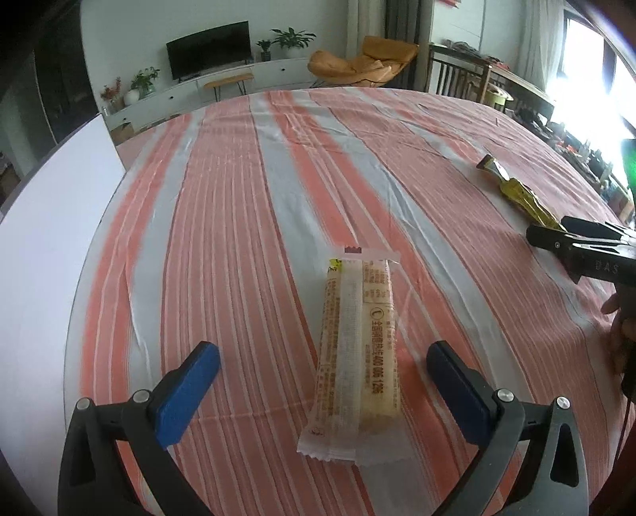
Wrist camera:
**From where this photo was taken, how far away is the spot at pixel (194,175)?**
206 millimeters.

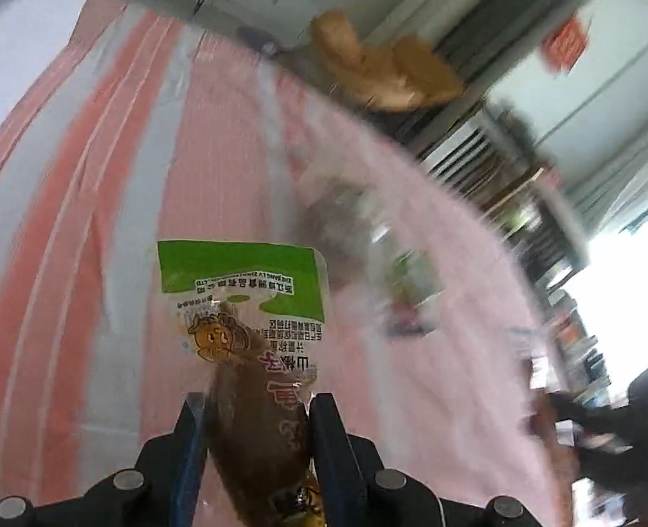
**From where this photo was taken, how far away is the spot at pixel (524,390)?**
531 millimeters.

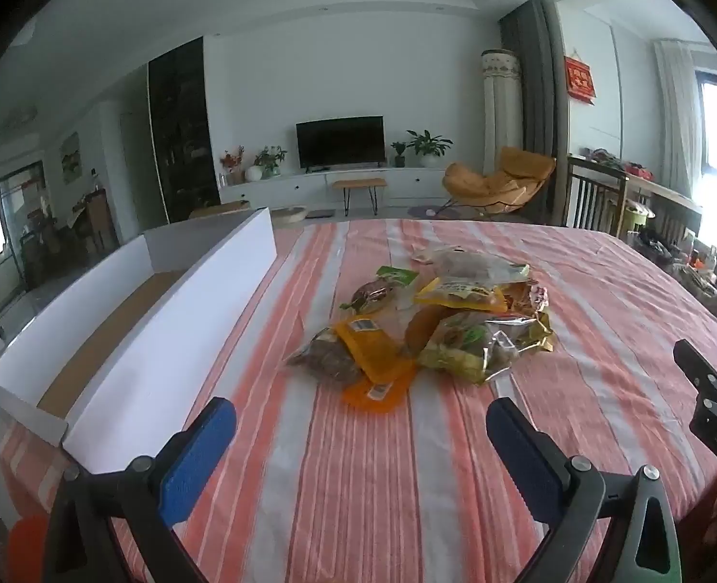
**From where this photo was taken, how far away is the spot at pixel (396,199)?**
2819 millimeters.

